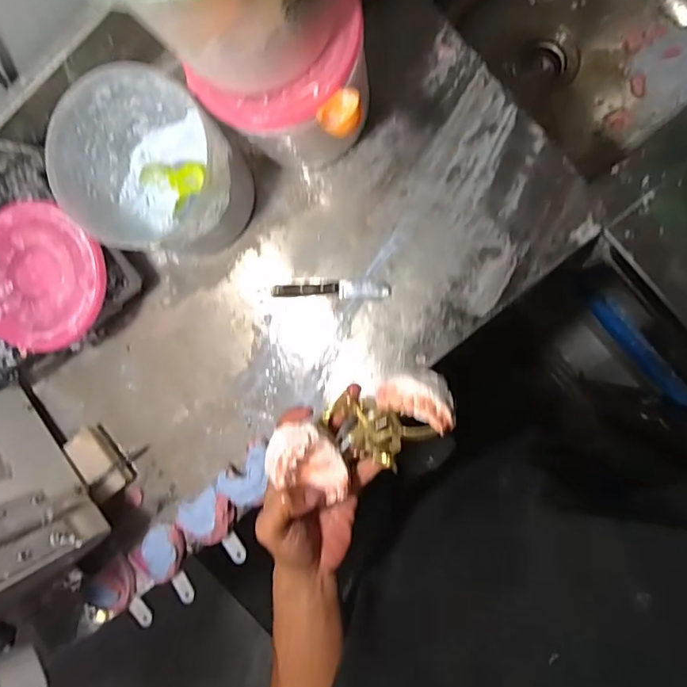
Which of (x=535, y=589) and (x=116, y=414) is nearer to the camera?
(x=535, y=589)

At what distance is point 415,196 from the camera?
55.3 centimetres

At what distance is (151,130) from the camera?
534 mm

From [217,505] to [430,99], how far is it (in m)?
0.533

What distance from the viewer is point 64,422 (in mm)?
628

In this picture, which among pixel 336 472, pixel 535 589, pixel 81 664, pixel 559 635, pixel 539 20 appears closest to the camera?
pixel 559 635

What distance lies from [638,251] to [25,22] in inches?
26.63

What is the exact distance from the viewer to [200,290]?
0.591 meters

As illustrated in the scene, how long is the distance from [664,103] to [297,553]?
0.872 meters

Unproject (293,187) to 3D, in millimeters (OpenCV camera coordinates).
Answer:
(-60, -186, 566)

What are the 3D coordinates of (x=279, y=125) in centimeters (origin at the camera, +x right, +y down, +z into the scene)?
(-5.6, -18.9, 41.1)

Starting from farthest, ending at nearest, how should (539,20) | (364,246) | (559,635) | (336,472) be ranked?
(539,20), (364,246), (336,472), (559,635)

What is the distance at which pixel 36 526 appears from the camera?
436 millimetres

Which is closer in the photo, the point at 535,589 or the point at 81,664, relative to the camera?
the point at 535,589

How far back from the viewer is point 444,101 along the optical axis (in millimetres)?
536

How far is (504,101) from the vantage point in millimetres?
524

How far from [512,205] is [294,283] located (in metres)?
0.265

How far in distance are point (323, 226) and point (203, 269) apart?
0.159 metres

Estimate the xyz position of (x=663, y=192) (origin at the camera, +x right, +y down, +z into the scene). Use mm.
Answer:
(340, -161, 514)

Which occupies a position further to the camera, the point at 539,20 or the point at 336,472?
the point at 539,20

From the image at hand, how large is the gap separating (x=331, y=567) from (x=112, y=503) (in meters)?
0.338

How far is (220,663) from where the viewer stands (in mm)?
1632

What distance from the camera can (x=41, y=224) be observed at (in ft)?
1.643
